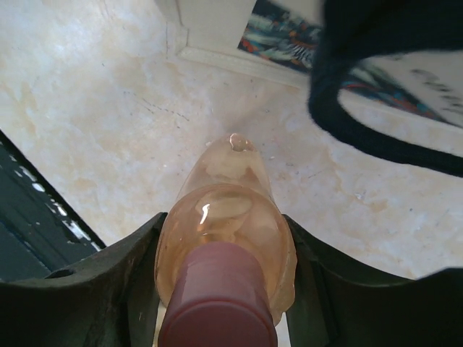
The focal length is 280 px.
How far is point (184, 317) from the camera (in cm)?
7.8
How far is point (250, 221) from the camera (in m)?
0.11
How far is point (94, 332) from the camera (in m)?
0.06
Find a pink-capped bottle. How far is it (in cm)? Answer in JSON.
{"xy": [230, 227], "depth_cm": 10.9}
